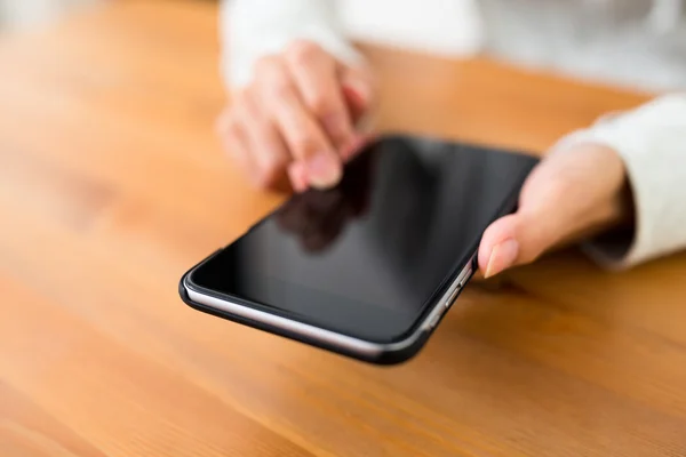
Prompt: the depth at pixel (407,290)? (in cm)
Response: 37.6 cm.

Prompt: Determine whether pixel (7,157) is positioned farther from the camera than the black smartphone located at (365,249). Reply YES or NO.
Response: YES.

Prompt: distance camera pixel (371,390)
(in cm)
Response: 38.3 cm.

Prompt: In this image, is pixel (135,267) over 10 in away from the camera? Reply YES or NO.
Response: YES.

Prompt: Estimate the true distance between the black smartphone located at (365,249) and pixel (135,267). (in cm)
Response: 10.6 cm.

